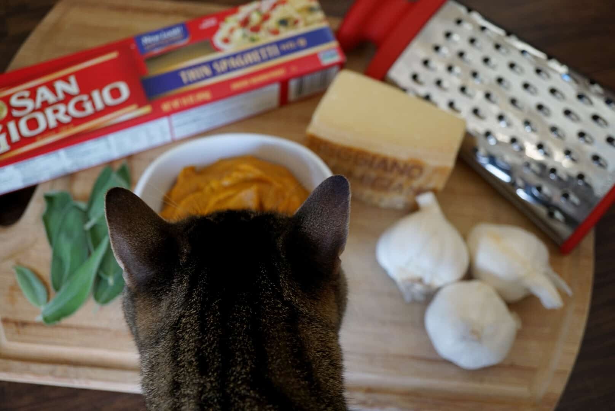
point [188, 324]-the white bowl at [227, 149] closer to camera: Point [188, 324]
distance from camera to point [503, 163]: 53.4 centimetres
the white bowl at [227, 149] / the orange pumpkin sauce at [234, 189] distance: 3.5 centimetres
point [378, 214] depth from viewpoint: 54.3 centimetres
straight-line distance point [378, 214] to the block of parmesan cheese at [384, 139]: 5.8 centimetres
